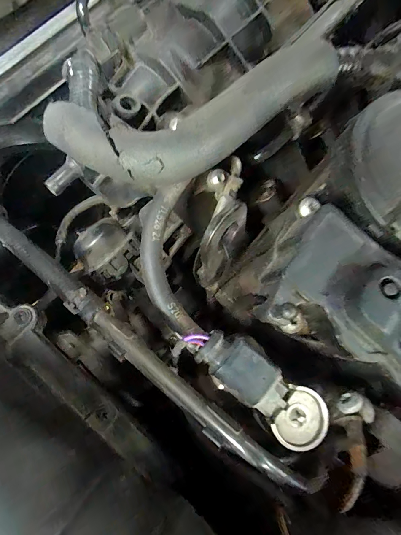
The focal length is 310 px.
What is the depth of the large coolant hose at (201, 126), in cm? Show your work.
Edge pixels: (47, 139), (338, 65)
Real size ≈ 19.2 cm
Apparent size = √((338 - 47)² + (139 - 65)²) = 300 px
Distance = focal length · real size / apparent size = 310 · 19.2 / 300 = 19.8 cm
